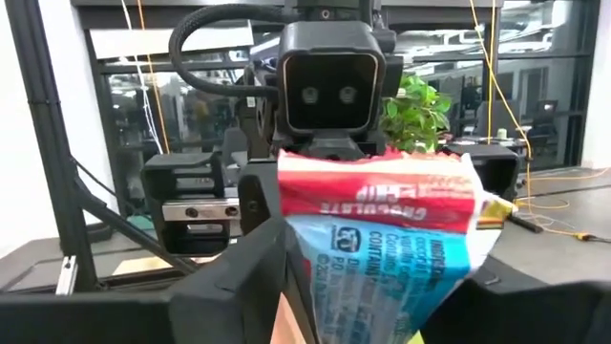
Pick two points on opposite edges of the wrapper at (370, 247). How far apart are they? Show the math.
True size ~ 3.5 cm
Edge pixels: (301, 247), (491, 247)
Apparent size = 491 - 301 = 190 px
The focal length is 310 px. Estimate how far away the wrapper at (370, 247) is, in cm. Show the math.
Depth = focal length * true size / apparent size = 310 * 3.5 / 190 = 5.7 cm
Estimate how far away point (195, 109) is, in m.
3.617
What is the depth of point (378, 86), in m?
0.155
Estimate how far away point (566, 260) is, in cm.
222.0
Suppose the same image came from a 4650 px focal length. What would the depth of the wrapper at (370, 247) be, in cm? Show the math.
Depth = focal length * true size / apparent size = 4650 * 3.5 / 190 = 85.7 cm
